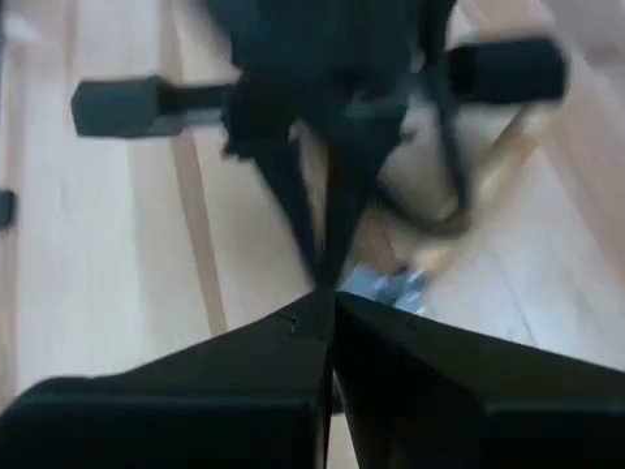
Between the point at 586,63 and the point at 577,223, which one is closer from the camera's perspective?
the point at 577,223

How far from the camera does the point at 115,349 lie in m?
0.213

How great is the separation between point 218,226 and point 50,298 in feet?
0.341

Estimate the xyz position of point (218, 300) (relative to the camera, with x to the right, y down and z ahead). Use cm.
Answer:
(-4.9, 3.4, 21.5)

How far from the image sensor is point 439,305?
0.198 meters

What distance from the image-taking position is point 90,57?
299mm

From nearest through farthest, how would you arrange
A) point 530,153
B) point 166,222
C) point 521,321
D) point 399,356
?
point 399,356 < point 521,321 < point 530,153 < point 166,222

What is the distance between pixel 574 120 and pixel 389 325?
20.3cm

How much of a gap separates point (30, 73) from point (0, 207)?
0.116 m

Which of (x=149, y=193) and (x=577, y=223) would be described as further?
(x=149, y=193)

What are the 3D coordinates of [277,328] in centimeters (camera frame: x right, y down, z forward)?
(-0.6, 1.6, 7.3)

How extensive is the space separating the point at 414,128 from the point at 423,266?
0.079m

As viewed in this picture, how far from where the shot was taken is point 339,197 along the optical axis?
0.569 feet

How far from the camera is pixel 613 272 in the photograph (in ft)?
0.630

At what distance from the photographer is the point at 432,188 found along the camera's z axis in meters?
0.220

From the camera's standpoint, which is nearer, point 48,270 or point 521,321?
point 521,321

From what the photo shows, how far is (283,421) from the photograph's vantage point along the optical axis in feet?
0.122

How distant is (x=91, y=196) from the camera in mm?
252

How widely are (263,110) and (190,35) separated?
17.5cm

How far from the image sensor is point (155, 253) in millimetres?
230

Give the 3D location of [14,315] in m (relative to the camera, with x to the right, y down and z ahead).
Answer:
(-0.168, 0.046, 0.229)

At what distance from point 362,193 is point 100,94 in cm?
10.5

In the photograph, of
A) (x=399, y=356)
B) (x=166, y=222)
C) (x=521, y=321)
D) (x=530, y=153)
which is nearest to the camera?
(x=399, y=356)
